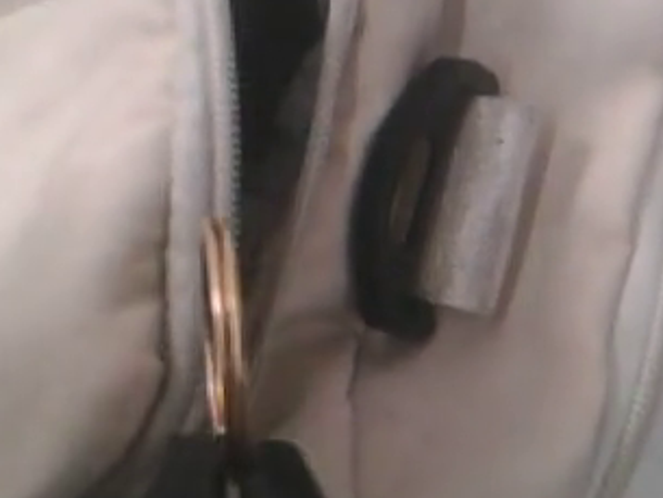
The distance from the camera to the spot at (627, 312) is 17.8 cm.
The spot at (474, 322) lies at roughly 18.9 cm from the camera.
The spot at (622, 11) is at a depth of 19.5 cm.
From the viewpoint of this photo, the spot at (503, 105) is 19.1 cm away.
